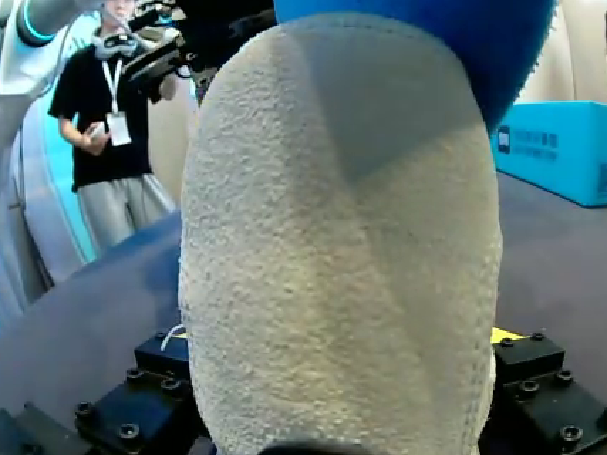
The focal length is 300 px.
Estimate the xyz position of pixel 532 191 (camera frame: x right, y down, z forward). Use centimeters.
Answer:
(34.5, -5.2, 35.6)

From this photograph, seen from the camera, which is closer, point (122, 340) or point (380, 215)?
point (380, 215)

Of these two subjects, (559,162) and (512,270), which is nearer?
(512,270)

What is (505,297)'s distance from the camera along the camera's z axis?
0.158 metres

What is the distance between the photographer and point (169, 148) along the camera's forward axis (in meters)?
2.065

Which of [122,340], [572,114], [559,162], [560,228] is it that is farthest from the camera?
[559,162]

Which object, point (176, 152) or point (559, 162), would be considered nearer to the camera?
point (559, 162)

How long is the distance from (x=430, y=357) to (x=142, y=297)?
0.247 metres

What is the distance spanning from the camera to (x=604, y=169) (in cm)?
23.2

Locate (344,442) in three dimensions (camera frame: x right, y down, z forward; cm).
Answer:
(0.5, 3.4, 3.8)

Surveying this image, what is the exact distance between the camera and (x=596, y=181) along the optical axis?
0.790ft

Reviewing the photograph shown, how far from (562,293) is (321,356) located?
19.6 centimetres

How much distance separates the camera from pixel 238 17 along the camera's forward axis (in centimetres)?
11.1

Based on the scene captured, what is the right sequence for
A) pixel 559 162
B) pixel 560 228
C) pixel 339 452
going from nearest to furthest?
pixel 339 452 → pixel 560 228 → pixel 559 162

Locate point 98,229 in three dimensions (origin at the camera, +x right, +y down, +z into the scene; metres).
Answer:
(-0.780, 0.020, 0.940)

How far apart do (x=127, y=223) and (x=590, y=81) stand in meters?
2.745

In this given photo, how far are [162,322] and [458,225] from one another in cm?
20.5

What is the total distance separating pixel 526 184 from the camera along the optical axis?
400mm

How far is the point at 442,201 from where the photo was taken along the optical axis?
0.044m

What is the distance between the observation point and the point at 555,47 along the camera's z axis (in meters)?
1.138

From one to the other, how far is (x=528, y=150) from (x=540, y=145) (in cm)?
4.1

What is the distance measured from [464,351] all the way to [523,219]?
31.5cm

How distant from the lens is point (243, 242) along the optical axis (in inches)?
1.96
